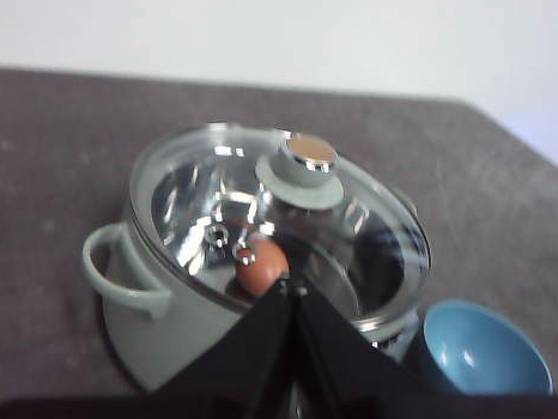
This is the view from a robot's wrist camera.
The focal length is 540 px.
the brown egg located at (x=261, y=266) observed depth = 17.9 inches.
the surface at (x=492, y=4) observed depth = 41.8 inches.
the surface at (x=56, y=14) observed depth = 28.9 inches.
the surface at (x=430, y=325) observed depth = 19.8 inches.
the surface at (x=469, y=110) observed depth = 45.7 inches.
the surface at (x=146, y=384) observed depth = 15.3 inches.
